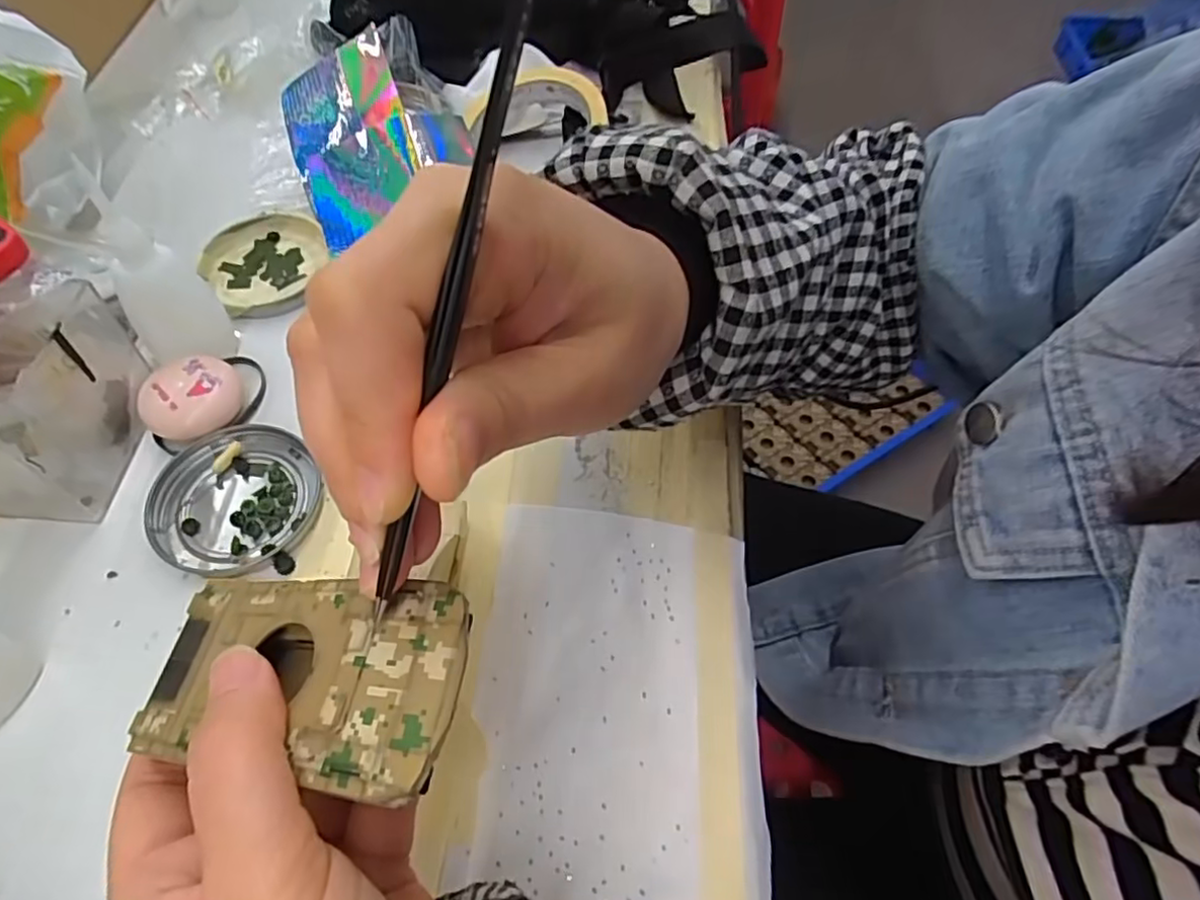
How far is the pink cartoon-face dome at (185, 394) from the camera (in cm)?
32.8
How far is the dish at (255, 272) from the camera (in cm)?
39.3
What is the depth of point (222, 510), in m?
0.30
